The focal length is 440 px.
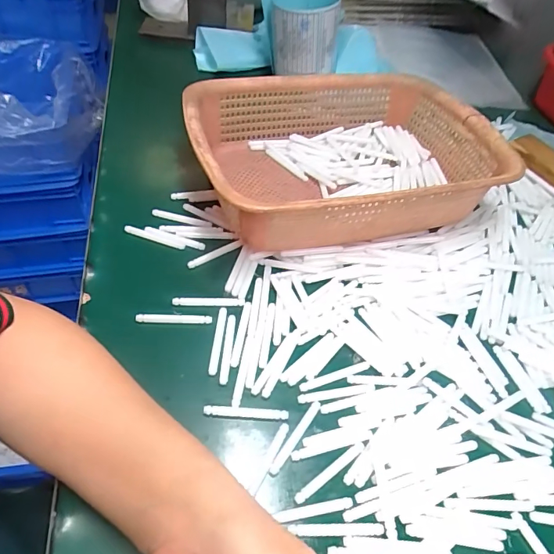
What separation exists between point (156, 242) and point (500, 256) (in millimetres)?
324

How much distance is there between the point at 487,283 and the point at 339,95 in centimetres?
25.8

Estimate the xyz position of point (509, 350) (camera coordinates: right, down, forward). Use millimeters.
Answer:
(186, 59, 349)

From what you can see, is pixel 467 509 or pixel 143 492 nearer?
pixel 143 492

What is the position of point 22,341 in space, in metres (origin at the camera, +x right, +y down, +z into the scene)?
(-0.154, 0.039, 0.263)

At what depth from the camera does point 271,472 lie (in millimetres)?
280

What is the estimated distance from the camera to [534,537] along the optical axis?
0.266 m

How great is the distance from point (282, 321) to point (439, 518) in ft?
0.555

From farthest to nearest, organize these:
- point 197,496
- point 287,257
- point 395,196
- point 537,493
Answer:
point 287,257 → point 395,196 → point 537,493 → point 197,496

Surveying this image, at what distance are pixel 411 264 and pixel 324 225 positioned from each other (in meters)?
0.095

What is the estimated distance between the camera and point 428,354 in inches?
13.31

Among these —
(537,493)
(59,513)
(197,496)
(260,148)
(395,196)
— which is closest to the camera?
(197,496)

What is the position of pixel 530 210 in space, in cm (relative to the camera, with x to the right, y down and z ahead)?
(26.8, -7.0, 46.0)

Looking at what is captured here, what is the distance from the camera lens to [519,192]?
0.476m

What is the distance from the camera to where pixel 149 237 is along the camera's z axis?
397mm

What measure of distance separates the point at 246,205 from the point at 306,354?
12.2 centimetres

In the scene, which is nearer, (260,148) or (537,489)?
(537,489)

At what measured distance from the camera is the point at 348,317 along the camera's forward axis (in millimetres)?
359

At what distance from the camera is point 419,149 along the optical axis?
488 millimetres

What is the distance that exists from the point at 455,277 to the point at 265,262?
170 mm

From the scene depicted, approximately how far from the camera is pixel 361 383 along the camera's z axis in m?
0.324

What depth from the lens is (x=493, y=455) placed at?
295mm
